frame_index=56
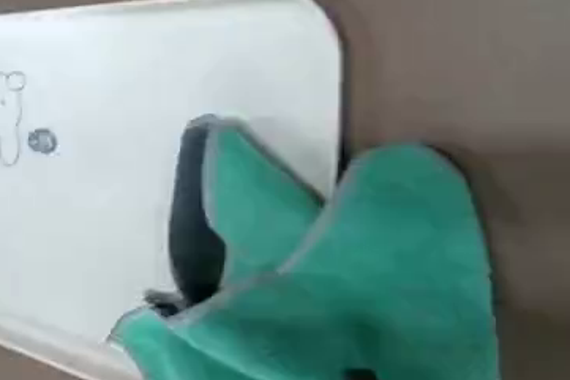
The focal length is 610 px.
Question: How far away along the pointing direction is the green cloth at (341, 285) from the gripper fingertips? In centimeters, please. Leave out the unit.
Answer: 9

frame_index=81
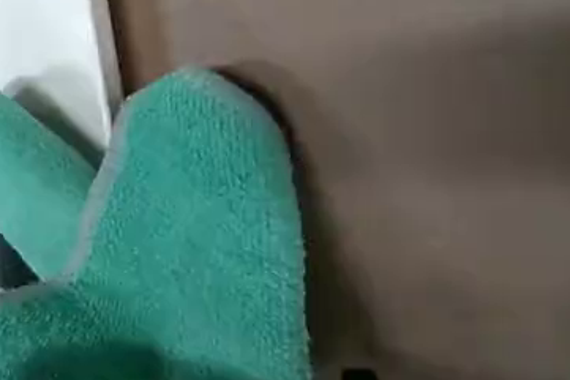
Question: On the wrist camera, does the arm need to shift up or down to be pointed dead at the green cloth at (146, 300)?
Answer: up

